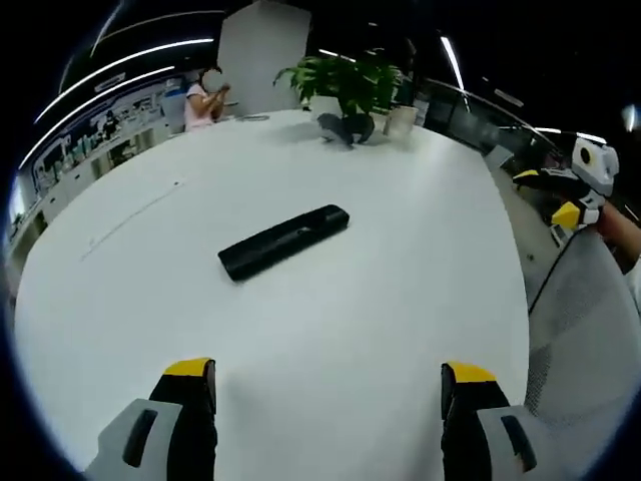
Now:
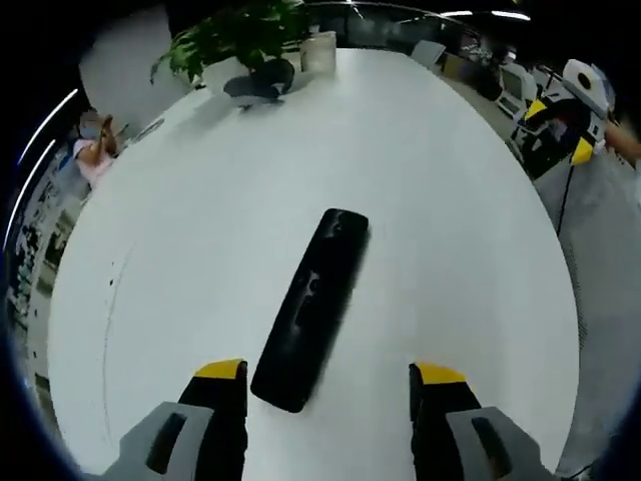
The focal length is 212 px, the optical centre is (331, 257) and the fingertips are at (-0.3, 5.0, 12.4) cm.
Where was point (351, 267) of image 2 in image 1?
[320, 236]
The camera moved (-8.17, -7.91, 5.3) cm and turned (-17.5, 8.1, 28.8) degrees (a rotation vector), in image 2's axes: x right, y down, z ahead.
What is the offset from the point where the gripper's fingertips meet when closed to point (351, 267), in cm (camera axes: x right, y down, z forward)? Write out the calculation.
Same point in image 1: (320, 236)
Lens distortion: small
With the camera's turn undone = (320, 236) rotated by (17.5, -8.1, -28.8) degrees = (262, 185)
Parallax in x = 262 - 351 = -89 px
Pixels from centre = 262 - 331 = -69 px
Depth = (focal length × move right - pixels from centre × move ahead) / parallax = (212 × (-8.17) - (-69) × 5.3) / (-89) = (-1732.04 - (-365.7)) / (-89) = -1366.34 / (-89) = 15.4 cm
Right of the camera = (x - centre x) × depth / focal length = (351 - 331) × 15.4 / 212 = 1.5 cm
Down from the camera = (y - centre y) × depth / focal length = (267 - 257) × 15.4 / 212 = 0.7 cm
Offset = (right, down, depth) - fingertips = (1.5, 0.7, 15.4) - (-0.3, 5.0, 12.4) = (1.8, -4.3, 3.0) cm
Between the fingers? no
